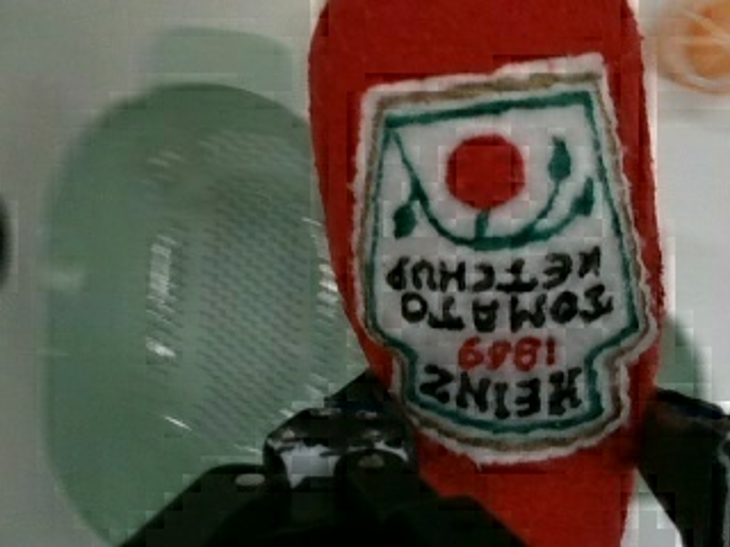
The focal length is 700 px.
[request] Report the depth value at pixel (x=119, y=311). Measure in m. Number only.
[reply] 0.378
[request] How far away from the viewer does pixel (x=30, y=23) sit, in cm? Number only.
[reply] 38.3
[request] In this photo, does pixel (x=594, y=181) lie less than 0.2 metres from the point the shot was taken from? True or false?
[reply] True
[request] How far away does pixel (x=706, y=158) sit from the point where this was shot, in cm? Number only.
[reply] 39.4
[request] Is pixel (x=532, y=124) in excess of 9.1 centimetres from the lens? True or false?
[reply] True
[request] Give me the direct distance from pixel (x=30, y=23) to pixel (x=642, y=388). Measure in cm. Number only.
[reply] 37.1
